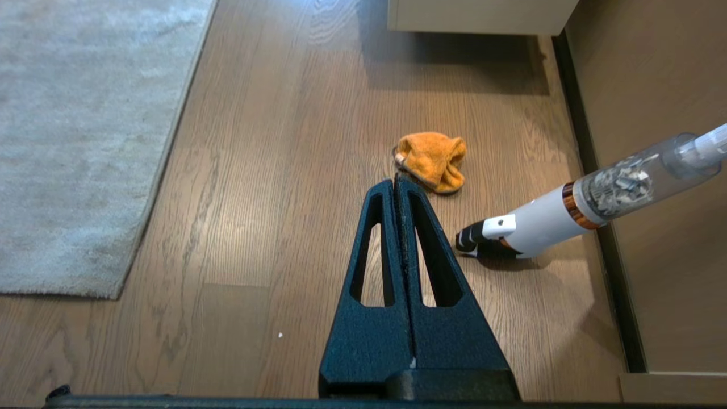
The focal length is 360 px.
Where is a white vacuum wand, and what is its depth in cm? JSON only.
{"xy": [680, 162], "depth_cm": 41.0}
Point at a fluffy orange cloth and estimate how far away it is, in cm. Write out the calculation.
Position in the image: (430, 154)
Edges: (395, 159), (459, 164)
Span in pixels = sqrt((459 - 395)^2 + (164 - 159)^2) = 64 px
Real span: about 13.8 cm
Depth = focal length * real span / span in pixels = 360 * 13.8 / 64 = 77.6 cm
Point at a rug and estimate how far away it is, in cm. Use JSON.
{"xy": [99, 55], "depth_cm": 92.6}
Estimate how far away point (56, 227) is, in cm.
72.9
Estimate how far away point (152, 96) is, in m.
0.871
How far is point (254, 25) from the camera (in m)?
0.981
